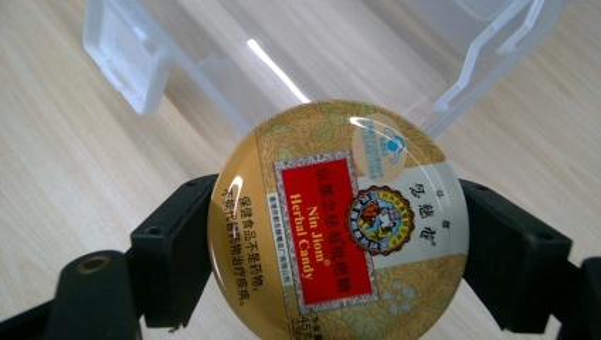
Of the spot at pixel [305, 241] and the spot at pixel [218, 82], the one nearer the lens is the spot at pixel [305, 241].
The round gold tin @ [338, 221] has a depth from the camera of 69 mm.
Comparing the spot at pixel [535, 58] and the spot at pixel [489, 285], the more distant object is the spot at pixel [535, 58].
